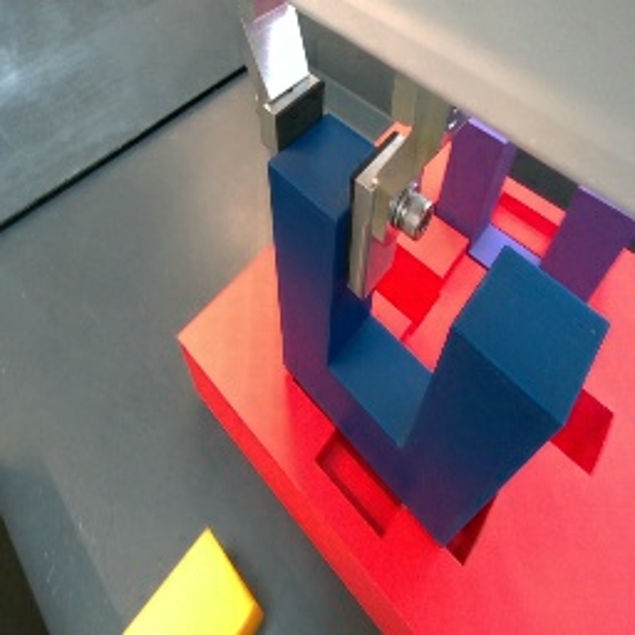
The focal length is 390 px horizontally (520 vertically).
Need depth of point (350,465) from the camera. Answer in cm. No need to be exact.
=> 20 centimeters
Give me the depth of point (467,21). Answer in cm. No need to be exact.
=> 6 centimeters
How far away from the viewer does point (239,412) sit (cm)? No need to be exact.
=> 20 centimeters
